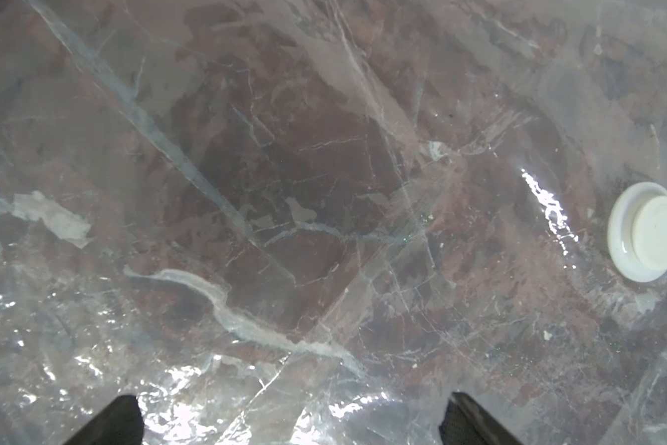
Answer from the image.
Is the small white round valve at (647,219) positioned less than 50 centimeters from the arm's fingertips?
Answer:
yep
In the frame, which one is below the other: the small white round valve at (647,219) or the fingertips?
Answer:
the fingertips
